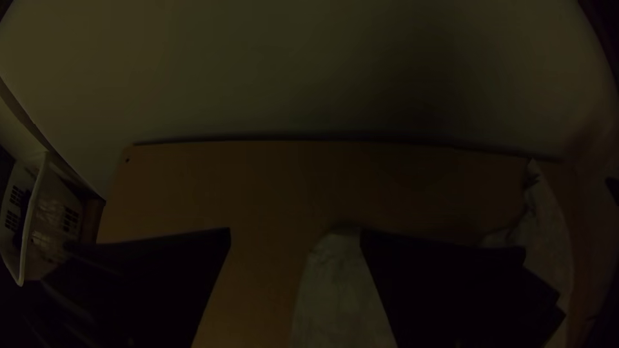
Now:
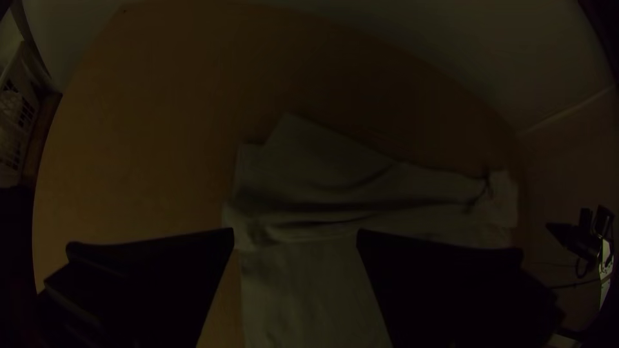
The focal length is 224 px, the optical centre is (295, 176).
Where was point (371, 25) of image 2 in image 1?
[417, 127]
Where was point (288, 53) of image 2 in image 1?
[315, 228]
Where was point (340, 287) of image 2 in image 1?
out of view
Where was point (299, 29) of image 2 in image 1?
[327, 177]
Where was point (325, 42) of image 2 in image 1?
[363, 190]
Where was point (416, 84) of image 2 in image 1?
[476, 202]
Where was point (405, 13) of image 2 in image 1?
[456, 102]
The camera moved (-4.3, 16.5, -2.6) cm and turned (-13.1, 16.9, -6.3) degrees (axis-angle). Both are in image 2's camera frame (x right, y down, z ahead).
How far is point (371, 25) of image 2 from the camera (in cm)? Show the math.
Match in image 1: (417, 127)
Lens distortion: too large to triangulate
Depth by eye ~ 34.1 cm
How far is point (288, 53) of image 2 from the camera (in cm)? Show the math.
Match in image 1: (315, 228)
Lens distortion: too large to triangulate
Depth by eye ~ 26.6 cm
